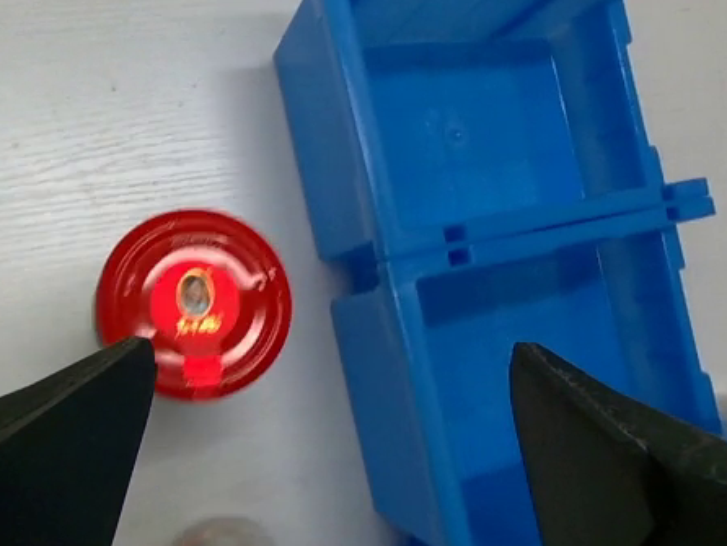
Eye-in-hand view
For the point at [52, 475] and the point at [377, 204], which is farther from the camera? The point at [377, 204]
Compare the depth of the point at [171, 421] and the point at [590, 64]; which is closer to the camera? The point at [171, 421]
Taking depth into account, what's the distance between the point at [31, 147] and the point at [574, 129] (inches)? About 13.7 inches
